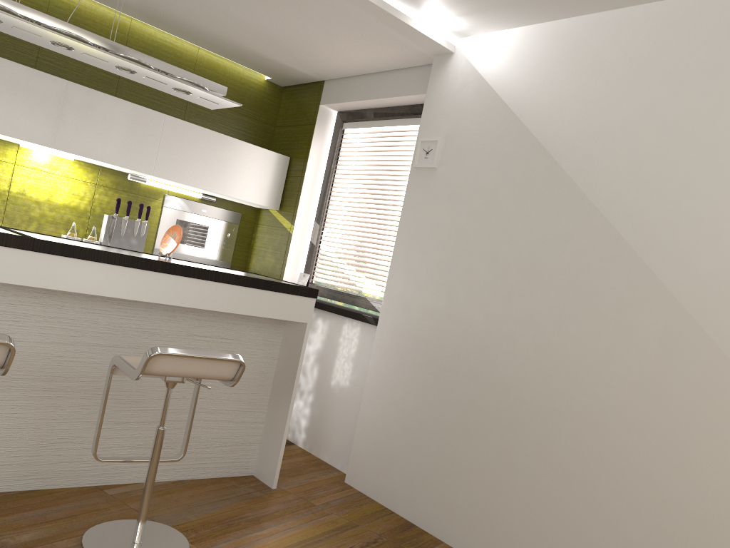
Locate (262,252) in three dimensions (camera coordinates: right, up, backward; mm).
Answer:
(-832, 171, -5141)

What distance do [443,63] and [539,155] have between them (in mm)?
987

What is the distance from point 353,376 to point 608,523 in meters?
1.86

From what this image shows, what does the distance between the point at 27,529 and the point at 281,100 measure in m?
3.77

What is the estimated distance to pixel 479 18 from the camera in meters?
3.42

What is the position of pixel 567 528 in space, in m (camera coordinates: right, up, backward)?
(0.89, -1.12, -2.79)

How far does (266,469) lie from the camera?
357 centimetres

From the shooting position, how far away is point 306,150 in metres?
4.92

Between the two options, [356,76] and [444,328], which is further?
[356,76]

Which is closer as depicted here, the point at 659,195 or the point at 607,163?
the point at 659,195

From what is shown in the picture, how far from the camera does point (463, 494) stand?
322 centimetres

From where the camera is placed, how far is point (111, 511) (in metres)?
2.81

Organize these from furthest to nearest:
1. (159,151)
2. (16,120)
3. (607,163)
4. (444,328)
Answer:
(159,151) > (16,120) > (444,328) > (607,163)

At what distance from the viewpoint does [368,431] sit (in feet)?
12.4

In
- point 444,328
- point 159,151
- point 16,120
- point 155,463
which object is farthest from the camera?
point 159,151

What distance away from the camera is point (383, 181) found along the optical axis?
13183 millimetres

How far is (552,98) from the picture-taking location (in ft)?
10.5

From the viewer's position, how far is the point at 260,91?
5.16m

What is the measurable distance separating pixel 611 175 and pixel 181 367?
6.76 feet

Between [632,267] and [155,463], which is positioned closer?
[155,463]

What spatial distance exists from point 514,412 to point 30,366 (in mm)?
2239

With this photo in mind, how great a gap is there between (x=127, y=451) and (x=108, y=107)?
2.22 metres

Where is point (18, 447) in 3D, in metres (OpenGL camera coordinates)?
(-1.54, -0.77, -2.80)
